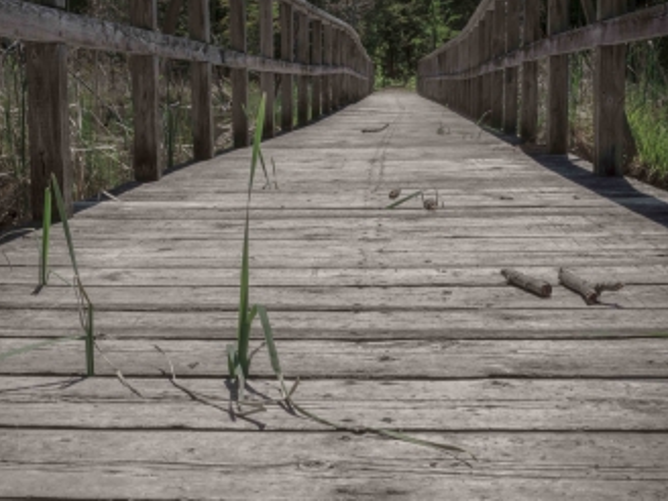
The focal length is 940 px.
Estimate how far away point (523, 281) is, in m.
1.94
